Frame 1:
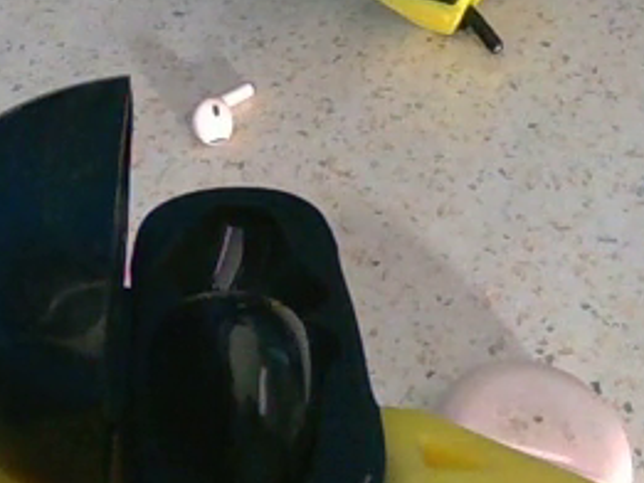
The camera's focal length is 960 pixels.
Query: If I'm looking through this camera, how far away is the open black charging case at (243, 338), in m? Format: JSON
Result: {"estimate_m": 0.068}
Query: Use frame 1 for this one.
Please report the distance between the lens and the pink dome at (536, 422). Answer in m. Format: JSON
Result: {"estimate_m": 0.248}
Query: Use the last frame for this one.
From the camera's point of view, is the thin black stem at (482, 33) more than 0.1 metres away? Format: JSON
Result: {"estimate": true}
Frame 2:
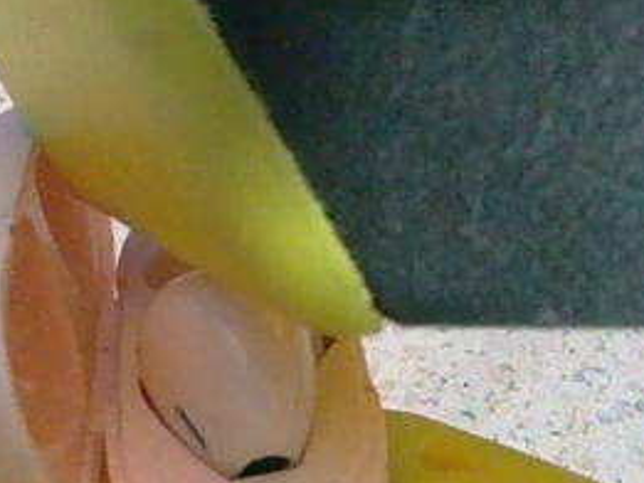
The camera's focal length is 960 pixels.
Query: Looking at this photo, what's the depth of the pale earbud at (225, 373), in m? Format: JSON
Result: {"estimate_m": 0.066}
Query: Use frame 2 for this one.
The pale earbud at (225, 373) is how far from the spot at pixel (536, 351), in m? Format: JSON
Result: {"estimate_m": 0.212}
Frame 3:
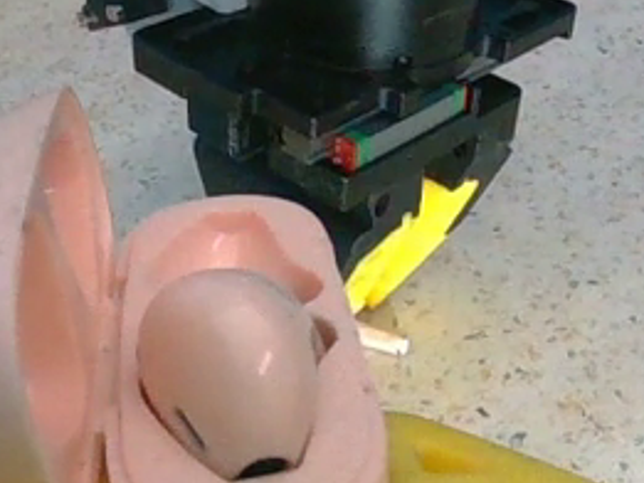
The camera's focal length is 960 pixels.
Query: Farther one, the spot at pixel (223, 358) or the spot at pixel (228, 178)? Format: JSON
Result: {"estimate": "spot at pixel (228, 178)"}
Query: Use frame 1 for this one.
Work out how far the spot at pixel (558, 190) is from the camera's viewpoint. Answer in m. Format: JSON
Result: {"estimate_m": 0.324}
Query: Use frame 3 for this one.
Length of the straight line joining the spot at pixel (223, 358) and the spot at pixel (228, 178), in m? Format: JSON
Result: {"estimate_m": 0.186}
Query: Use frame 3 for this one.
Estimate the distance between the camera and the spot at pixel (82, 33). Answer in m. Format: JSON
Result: {"estimate_m": 0.426}
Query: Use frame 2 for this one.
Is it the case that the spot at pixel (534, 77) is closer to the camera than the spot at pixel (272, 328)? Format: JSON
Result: {"estimate": true}
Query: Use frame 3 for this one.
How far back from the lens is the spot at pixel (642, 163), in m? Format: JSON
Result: {"estimate_m": 0.342}
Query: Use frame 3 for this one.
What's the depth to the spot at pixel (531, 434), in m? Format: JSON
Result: {"estimate_m": 0.271}
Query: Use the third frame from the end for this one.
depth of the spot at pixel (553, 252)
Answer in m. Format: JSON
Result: {"estimate_m": 0.308}
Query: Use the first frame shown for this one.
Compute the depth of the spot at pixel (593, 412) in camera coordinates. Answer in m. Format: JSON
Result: {"estimate_m": 0.251}
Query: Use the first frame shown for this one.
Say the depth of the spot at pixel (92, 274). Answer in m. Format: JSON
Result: {"estimate_m": 0.065}
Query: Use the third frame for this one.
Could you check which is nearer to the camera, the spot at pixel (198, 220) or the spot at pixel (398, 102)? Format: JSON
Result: {"estimate": "spot at pixel (198, 220)"}
